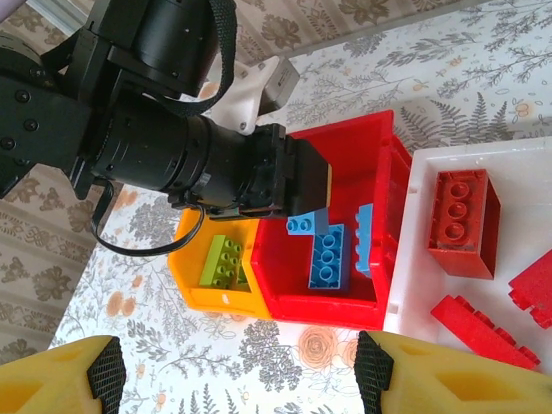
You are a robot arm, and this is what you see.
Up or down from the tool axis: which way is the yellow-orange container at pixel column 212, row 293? You'd move down.
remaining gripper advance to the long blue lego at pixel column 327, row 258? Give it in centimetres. Looks like 24.4 centimetres.
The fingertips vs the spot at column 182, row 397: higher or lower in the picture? In the picture, the fingertips appear higher than the spot at column 182, row 397.
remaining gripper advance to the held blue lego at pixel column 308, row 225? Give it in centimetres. Looks like 22.2 centimetres.
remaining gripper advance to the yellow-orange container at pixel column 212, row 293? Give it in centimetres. Looks like 26.9 centimetres.
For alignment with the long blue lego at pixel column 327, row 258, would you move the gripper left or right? Easy: right.
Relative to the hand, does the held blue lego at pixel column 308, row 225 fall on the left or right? right
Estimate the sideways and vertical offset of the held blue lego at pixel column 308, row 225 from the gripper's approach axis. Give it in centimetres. Aligning the claw with the held blue lego at pixel column 308, row 225 in the end effector's frame takes 6.3 centimetres to the right and 8.6 centimetres down.
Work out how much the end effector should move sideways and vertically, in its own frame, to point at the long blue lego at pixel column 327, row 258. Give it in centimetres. Shift 8.9 centimetres to the right and 13.4 centimetres down.
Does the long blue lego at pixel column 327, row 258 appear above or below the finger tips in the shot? In the shot, the long blue lego at pixel column 327, row 258 is above the finger tips.
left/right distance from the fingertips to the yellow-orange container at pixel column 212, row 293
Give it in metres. Something like 0.023 metres to the left.
